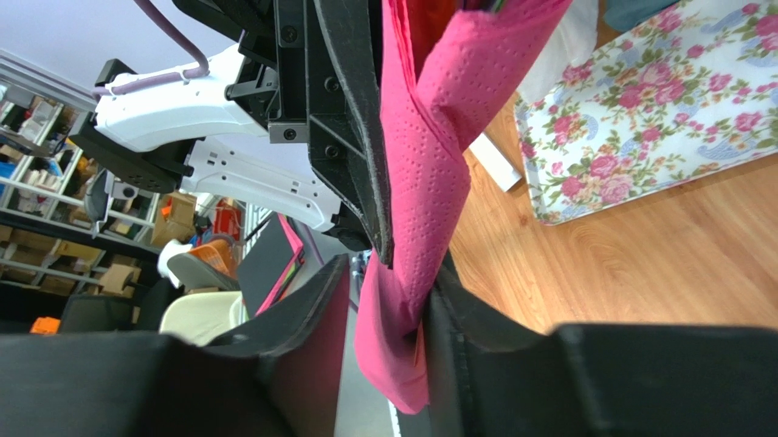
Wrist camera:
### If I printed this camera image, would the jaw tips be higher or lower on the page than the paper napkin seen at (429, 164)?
lower

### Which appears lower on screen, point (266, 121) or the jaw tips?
the jaw tips

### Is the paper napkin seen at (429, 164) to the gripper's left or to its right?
right

